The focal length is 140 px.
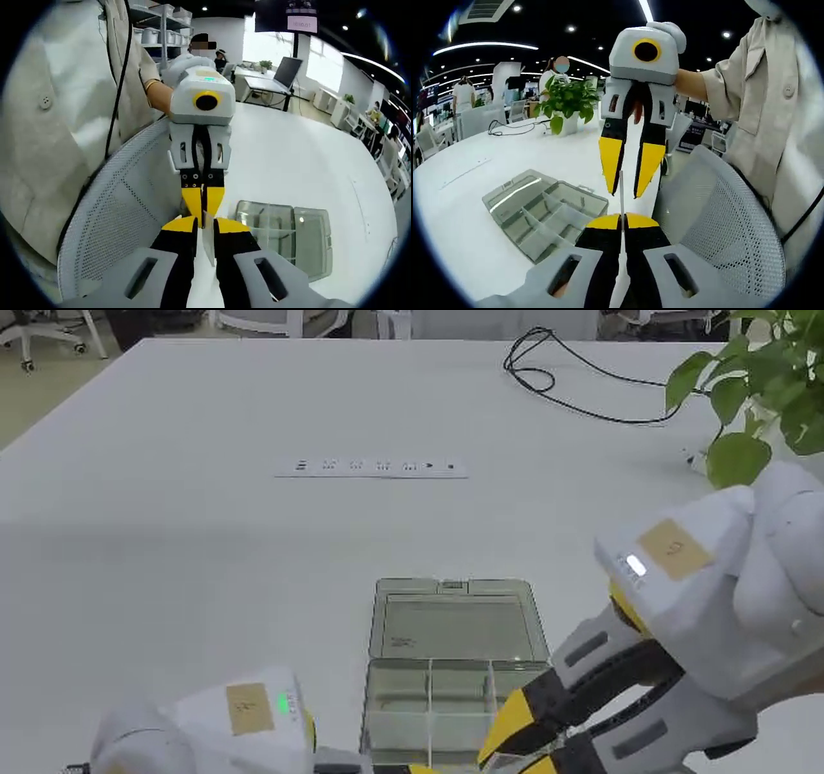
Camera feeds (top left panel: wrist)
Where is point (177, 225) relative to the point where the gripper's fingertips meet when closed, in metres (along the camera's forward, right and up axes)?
(-0.038, -0.024, 0.013)

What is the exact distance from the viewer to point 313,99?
3.197 metres

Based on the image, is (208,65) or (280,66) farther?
(280,66)

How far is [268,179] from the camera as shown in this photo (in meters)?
0.321

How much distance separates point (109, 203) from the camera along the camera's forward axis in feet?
0.500

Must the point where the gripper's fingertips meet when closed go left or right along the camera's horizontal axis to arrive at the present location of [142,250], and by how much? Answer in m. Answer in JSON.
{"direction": "left", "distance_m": 0.037}

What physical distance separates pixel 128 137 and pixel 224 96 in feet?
0.555

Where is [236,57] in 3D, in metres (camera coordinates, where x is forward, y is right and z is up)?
(3.407, 0.983, 3.183)

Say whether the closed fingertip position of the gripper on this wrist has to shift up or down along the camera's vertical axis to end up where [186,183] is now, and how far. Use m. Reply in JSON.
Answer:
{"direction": "up", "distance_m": 0.033}

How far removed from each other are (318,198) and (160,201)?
39.3cm

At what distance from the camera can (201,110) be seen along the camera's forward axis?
0.471 ft

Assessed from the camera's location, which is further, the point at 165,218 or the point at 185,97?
the point at 165,218

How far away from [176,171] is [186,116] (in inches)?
2.51

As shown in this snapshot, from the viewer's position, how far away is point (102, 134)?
0.150 meters

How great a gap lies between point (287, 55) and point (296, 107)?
6.181ft

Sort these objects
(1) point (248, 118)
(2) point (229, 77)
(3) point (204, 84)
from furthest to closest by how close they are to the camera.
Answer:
(2) point (229, 77), (1) point (248, 118), (3) point (204, 84)

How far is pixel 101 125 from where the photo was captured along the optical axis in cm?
14.6

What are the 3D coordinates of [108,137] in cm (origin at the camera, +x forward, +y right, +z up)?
(16.1, -14.2, 2.9)

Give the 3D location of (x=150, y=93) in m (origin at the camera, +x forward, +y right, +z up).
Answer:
(0.246, -0.115, 0.134)

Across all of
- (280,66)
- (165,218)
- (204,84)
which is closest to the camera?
(204,84)

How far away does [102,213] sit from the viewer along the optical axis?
0.453 ft

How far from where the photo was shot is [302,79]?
3.028 m

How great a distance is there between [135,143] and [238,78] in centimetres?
291.8

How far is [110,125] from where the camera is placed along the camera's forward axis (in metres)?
0.161

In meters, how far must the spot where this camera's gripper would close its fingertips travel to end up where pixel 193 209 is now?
0.022

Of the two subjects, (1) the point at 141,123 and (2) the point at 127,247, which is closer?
(2) the point at 127,247

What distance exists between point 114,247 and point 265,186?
33.4 centimetres
